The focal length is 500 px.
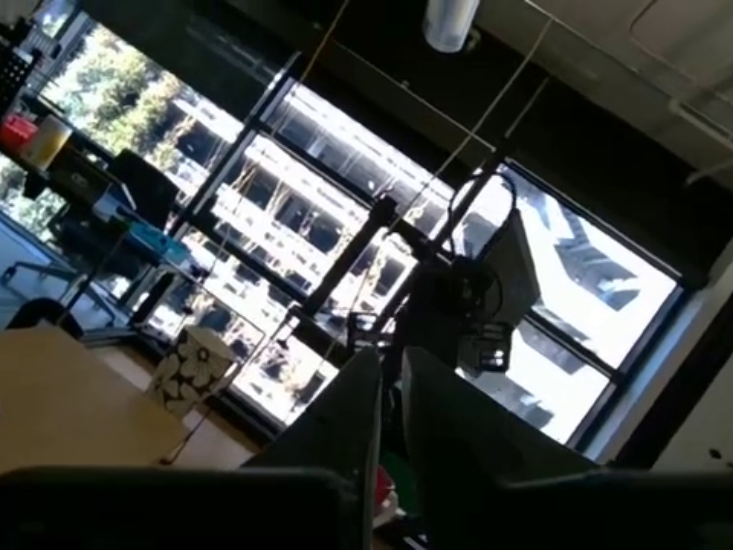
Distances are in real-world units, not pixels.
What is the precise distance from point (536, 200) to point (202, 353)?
3111 mm

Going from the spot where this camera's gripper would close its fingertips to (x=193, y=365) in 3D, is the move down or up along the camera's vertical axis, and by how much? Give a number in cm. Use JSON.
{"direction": "down", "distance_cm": 6.6}

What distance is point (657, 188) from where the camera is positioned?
3.119m

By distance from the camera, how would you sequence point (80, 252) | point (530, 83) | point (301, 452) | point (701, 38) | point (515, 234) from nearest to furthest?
point (301, 452)
point (515, 234)
point (701, 38)
point (80, 252)
point (530, 83)

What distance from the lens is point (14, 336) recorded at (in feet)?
1.500

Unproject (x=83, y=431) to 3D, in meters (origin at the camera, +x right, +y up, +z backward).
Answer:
(-0.239, -0.132, -0.402)

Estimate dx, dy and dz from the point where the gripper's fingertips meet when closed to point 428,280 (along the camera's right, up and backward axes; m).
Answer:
(0.066, 0.014, -0.462)

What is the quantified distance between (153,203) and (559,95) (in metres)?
2.652

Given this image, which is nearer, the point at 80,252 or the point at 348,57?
the point at 80,252

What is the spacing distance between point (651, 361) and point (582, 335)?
420 mm

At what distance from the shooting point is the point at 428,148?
328.2 cm

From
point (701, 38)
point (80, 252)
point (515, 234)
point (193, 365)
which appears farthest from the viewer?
point (80, 252)

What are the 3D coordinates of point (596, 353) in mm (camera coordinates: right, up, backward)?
(1493, -513, -3277)

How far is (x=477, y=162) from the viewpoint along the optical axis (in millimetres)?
3195

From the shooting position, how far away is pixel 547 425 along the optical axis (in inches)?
130.58

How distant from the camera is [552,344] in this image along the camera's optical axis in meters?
3.330

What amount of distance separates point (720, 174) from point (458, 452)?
12.170 feet

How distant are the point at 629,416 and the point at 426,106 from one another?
2317 mm

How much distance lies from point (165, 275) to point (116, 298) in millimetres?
1067

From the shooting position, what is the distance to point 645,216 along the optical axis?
3117mm

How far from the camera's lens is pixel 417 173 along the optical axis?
3.299m

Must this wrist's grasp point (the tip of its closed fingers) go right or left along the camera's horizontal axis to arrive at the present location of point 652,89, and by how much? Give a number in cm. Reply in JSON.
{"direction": "right", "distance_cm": 157.7}

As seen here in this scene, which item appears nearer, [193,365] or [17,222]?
[193,365]

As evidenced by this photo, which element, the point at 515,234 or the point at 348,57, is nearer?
the point at 515,234

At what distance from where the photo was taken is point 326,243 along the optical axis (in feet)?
10.918

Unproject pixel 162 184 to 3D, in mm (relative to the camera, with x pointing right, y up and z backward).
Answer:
(-1322, 588, -3139)

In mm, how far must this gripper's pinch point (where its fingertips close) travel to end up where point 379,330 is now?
460
